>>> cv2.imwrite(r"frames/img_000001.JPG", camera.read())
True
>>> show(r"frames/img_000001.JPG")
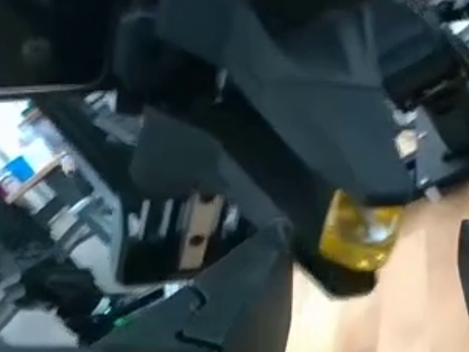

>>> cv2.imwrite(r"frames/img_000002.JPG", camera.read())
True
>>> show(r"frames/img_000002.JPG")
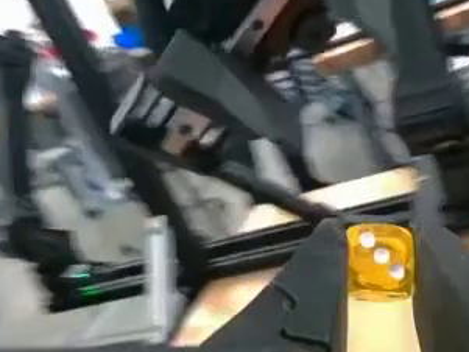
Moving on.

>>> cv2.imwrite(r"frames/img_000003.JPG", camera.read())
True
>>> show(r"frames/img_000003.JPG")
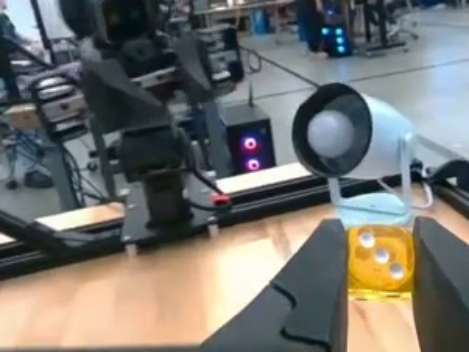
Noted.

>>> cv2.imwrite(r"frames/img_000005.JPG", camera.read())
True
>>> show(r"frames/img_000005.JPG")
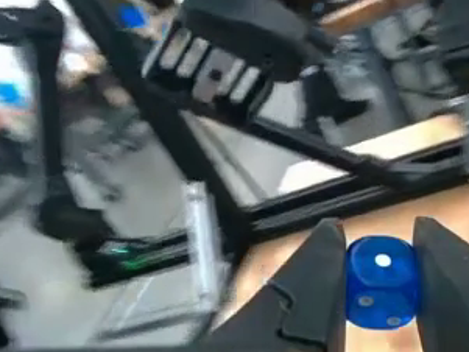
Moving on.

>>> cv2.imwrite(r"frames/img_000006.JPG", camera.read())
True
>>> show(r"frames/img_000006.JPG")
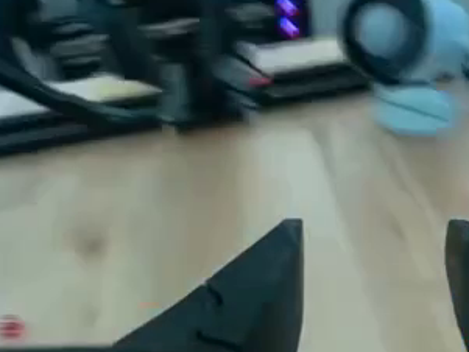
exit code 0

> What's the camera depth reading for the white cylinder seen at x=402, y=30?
roughly 510 mm
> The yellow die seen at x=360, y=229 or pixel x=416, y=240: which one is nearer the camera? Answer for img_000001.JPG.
the yellow die seen at x=360, y=229
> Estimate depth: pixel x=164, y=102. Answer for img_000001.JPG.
roughly 144 mm
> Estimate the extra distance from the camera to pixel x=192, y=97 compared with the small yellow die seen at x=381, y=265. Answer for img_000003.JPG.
roughly 345 mm
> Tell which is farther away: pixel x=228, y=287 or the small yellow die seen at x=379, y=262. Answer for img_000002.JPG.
pixel x=228, y=287
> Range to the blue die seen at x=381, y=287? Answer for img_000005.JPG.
roughly 87 mm
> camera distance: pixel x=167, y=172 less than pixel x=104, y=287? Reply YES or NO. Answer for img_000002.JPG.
YES
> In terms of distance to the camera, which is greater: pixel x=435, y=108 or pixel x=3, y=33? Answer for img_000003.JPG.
pixel x=435, y=108
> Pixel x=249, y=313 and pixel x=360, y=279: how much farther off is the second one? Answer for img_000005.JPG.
roughly 20 mm
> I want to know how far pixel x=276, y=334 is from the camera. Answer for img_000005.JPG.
roughly 61 mm
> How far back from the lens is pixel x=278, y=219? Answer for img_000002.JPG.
roughly 709 mm
